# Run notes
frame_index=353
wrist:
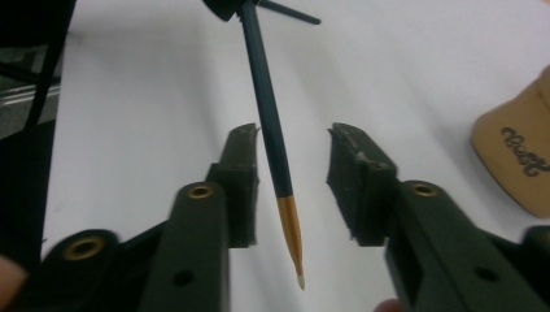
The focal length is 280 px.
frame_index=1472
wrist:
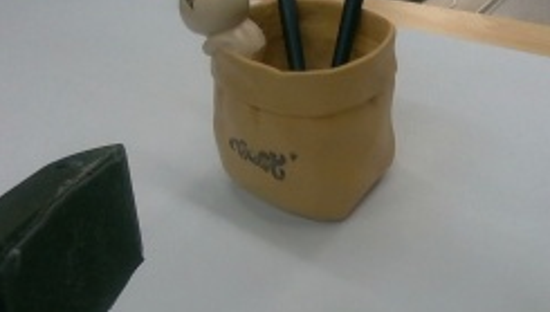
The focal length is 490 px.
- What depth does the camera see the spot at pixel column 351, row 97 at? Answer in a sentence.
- The spot at pixel column 351, row 97 appears at a camera distance of 18.4 cm.
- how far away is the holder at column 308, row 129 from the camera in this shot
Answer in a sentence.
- The camera's distance to the holder at column 308, row 129 comes out to 19.0 cm.
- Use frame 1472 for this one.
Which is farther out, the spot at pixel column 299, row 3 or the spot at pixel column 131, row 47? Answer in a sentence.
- Between the spot at pixel column 131, row 47 and the spot at pixel column 299, row 3, the one that lies farther from the camera is the spot at pixel column 131, row 47.
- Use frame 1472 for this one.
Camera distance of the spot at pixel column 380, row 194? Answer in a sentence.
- The distance from the camera to the spot at pixel column 380, row 194 is 23.2 cm.
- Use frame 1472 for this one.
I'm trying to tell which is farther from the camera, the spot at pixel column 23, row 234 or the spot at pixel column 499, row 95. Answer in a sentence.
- Between the spot at pixel column 23, row 234 and the spot at pixel column 499, row 95, the greater distance from the camera belongs to the spot at pixel column 499, row 95.
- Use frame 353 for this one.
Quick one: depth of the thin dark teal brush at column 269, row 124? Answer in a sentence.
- The range from the camera to the thin dark teal brush at column 269, row 124 is 10.7 cm.
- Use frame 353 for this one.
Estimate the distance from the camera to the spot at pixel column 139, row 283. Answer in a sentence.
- The spot at pixel column 139, row 283 lies at roughly 6.2 cm from the camera.
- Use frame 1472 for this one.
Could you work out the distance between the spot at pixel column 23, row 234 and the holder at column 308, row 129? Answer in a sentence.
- Measured point to point, the spot at pixel column 23, row 234 and the holder at column 308, row 129 are 13.4 cm apart.
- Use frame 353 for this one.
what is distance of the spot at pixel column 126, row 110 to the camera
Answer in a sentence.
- From the lens, the spot at pixel column 126, row 110 is about 22.5 cm away.
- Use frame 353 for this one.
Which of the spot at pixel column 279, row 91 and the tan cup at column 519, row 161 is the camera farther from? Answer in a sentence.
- Depth comparison of the spot at pixel column 279, row 91 and the tan cup at column 519, row 161: the farther is the spot at pixel column 279, row 91.
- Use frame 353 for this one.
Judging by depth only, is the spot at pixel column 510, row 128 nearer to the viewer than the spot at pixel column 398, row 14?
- Yes.
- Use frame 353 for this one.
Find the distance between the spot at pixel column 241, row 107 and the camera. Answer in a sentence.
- The spot at pixel column 241, row 107 appears at a camera distance of 22.7 cm.
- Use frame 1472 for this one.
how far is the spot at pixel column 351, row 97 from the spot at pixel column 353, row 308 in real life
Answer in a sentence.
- The direct distance between the spot at pixel column 353, row 308 and the spot at pixel column 351, row 97 works out to 8.1 cm.
